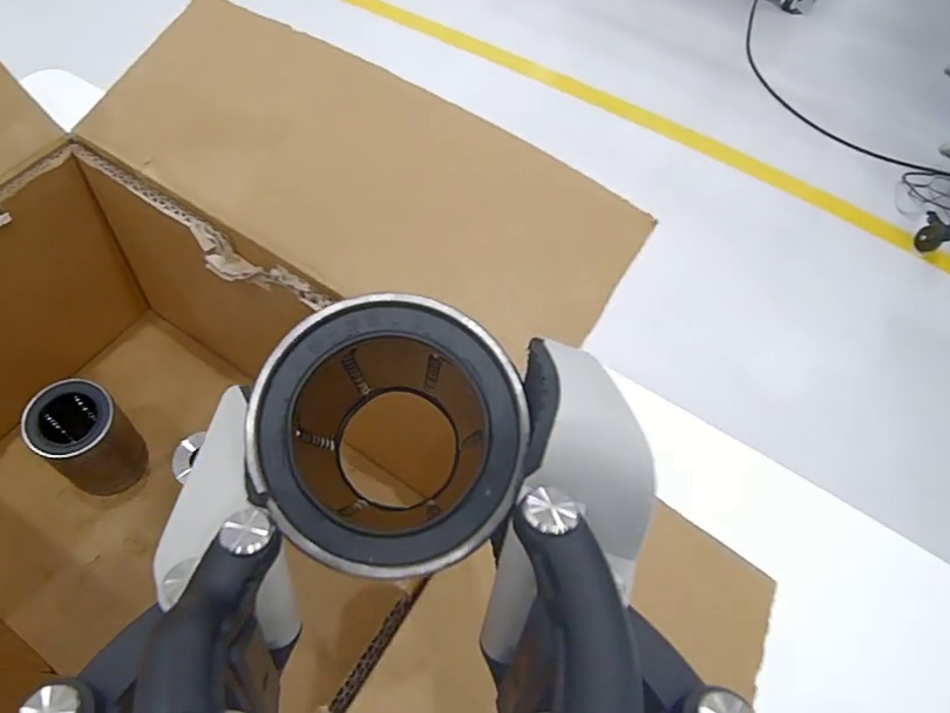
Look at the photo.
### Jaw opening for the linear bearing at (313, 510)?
48 mm

